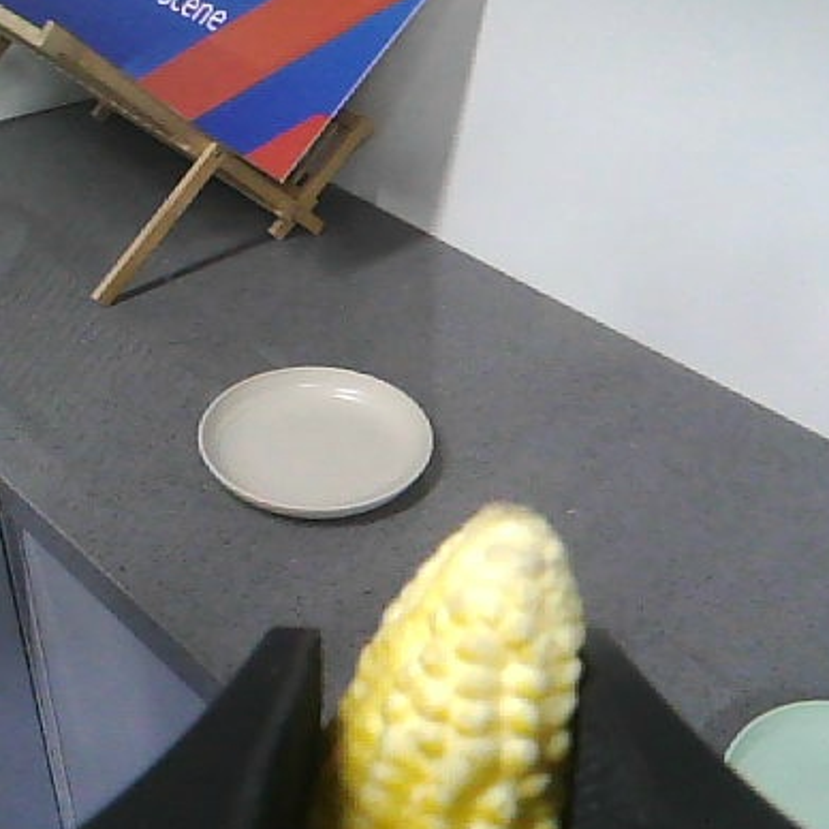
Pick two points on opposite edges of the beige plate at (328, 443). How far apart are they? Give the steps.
Physical size ≈ 19.1 cm
Opposite edges: (197, 443), (434, 443)
Apparent size = 434 − 197 = 237 px
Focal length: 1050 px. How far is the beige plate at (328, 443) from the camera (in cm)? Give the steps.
Depth = focal length × physical size ÷ apparent size = 1050 × 19.1 ÷ 237 = 84.6 cm
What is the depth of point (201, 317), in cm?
102.2
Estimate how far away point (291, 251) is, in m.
1.148
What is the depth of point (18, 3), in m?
1.230
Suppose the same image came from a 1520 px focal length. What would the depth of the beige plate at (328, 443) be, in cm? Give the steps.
Depth = focal length × physical size ÷ apparent size = 1520 × 19.1 ÷ 237 = 122.5 cm
